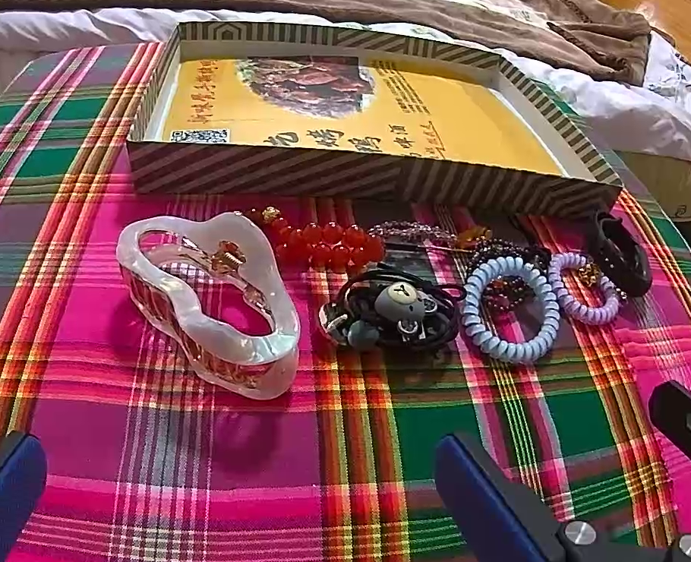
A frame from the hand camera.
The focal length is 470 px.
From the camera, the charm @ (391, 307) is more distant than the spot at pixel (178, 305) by 0.032 meters.
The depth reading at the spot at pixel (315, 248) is 0.226 meters.
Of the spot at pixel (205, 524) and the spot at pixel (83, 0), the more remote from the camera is the spot at pixel (83, 0).
